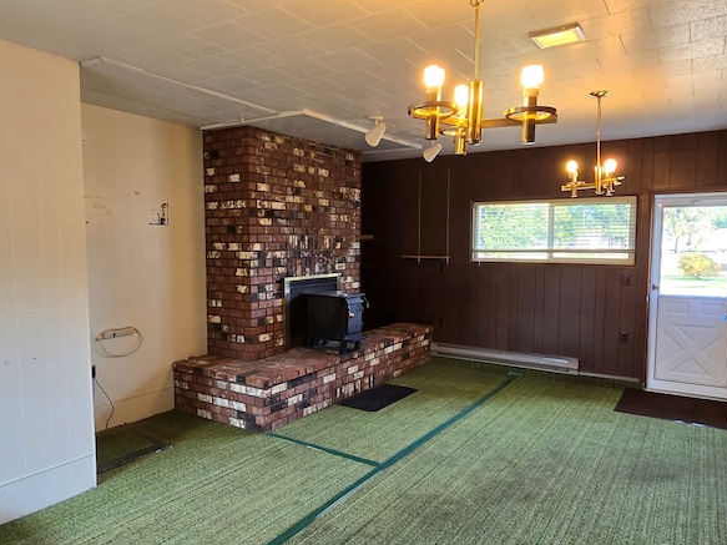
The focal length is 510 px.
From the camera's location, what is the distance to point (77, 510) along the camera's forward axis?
2858mm

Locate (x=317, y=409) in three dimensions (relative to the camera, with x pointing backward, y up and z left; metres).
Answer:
(-4.54, -1.23, 0.41)

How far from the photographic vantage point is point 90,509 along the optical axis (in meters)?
2.87

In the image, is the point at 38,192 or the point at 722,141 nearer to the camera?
the point at 38,192

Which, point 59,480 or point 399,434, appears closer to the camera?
point 59,480

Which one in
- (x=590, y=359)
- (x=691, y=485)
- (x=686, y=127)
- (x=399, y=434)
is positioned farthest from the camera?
(x=590, y=359)

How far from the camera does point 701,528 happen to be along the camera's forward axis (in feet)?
8.99

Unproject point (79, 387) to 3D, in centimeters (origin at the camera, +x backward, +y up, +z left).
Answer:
(-308, -70, 173)

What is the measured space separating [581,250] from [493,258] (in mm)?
997

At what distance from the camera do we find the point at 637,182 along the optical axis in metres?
5.32

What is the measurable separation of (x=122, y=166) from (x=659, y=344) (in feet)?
17.8

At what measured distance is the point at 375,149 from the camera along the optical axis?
5.96 m

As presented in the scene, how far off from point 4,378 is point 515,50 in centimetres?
330

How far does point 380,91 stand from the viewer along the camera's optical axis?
3615 millimetres

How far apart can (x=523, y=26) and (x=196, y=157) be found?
3.31m

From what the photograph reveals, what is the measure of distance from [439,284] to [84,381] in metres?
4.45

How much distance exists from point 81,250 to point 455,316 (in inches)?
178

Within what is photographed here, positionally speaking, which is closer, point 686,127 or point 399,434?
point 399,434

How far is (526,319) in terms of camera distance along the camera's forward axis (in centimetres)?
601

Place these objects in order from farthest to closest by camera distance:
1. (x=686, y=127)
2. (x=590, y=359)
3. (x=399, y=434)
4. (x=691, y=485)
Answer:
(x=590, y=359) → (x=686, y=127) → (x=399, y=434) → (x=691, y=485)

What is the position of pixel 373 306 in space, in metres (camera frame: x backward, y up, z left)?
(-7.24, -0.48, -0.14)

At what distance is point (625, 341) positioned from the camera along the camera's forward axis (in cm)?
549

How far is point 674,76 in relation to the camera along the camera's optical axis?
3.29m
